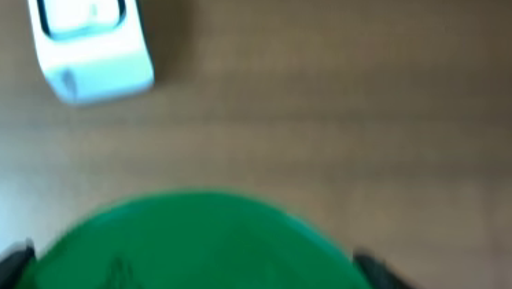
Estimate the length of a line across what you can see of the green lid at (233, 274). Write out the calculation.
Physical size ≈ 5.8 cm
Edges: (26, 274), (360, 274)
Size in the image = 360 − 26 = 334 px
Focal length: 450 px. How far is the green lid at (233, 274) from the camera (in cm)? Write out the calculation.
Depth = focal length × physical size / size in the image = 450 × 5.8 / 334 = 7.8 cm
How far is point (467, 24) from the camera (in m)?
0.39
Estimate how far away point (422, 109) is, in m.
0.36
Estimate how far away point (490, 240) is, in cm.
31.2
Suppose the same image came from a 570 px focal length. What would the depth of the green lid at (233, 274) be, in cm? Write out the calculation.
Depth = focal length × physical size / size in the image = 570 × 5.8 / 334 = 9.9 cm
